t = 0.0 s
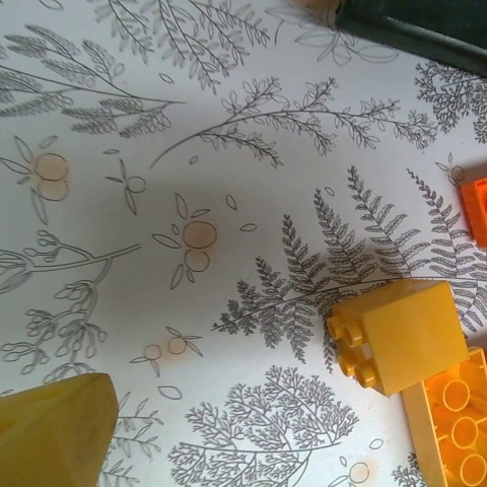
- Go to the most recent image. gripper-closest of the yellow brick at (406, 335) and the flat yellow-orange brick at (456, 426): The yellow brick
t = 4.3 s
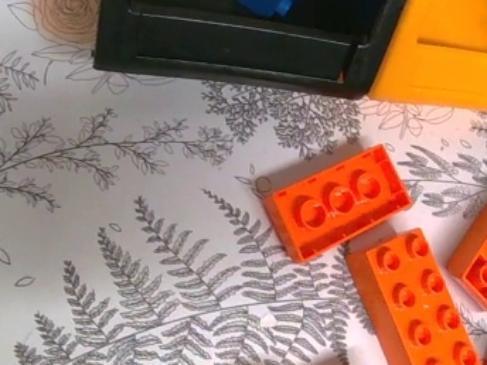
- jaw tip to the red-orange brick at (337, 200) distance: 16.2 centimetres
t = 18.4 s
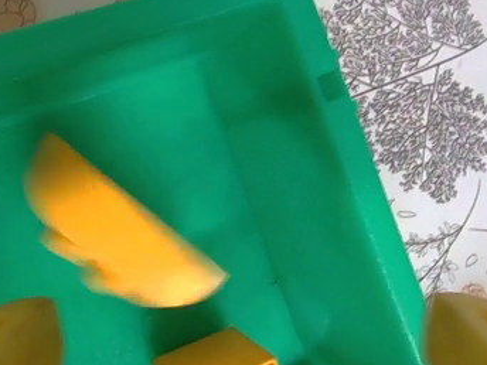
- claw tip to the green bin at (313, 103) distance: 6.1 centimetres
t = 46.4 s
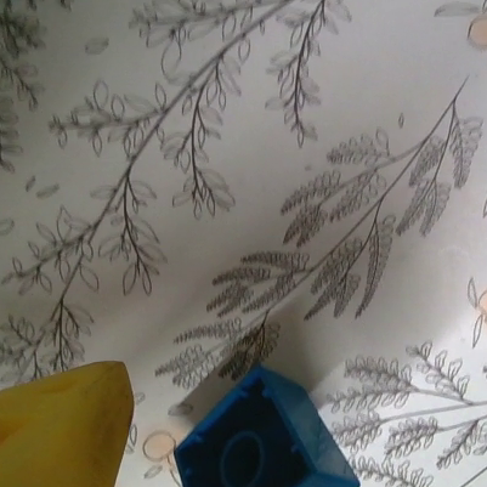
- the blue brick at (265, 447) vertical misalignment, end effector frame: Down by 2.1 centimetres
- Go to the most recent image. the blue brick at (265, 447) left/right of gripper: Left
